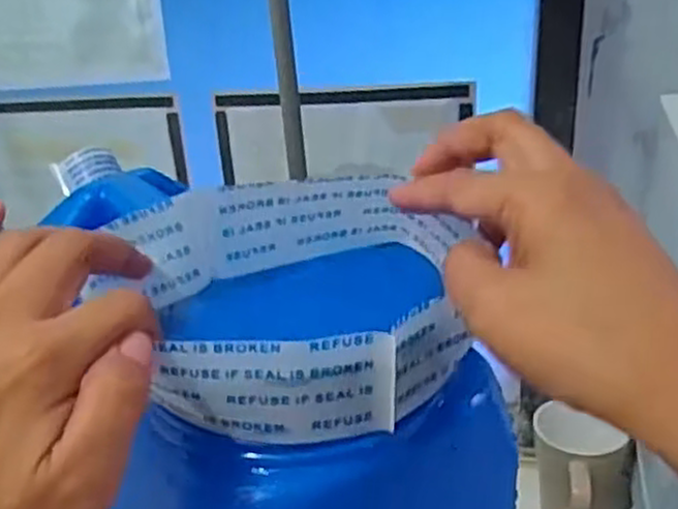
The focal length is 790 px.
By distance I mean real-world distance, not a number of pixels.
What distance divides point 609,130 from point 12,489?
0.627 metres

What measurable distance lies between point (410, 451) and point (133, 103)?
0.557 metres

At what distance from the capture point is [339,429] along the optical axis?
269 millimetres

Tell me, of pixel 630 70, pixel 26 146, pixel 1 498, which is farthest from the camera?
pixel 26 146

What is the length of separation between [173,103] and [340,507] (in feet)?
1.759

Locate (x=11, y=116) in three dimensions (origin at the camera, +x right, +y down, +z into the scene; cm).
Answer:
(-33.1, -13.9, 78.9)

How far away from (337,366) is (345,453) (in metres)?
0.039

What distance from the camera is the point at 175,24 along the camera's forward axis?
0.720 metres

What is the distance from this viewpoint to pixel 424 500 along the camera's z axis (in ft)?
0.995

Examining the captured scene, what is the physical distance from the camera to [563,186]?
0.252 meters

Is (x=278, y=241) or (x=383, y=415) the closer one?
(x=383, y=415)

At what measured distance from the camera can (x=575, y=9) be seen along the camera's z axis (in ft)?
2.103

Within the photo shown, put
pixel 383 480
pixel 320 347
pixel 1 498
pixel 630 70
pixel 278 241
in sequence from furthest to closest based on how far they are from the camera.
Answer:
pixel 630 70
pixel 278 241
pixel 383 480
pixel 320 347
pixel 1 498

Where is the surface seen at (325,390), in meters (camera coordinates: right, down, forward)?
(-0.005, 0.046, 0.263)

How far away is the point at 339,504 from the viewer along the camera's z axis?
284 mm

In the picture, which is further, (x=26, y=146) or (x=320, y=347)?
(x=26, y=146)

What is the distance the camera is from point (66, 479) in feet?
0.689

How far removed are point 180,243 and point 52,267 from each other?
6.6cm

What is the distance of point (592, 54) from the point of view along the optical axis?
0.688 m

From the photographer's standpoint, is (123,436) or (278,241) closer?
(123,436)

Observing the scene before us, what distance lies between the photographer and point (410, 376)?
0.282m

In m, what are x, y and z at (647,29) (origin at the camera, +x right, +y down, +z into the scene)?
(0.253, -0.184, 0.680)

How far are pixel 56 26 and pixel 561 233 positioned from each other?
2.062 feet
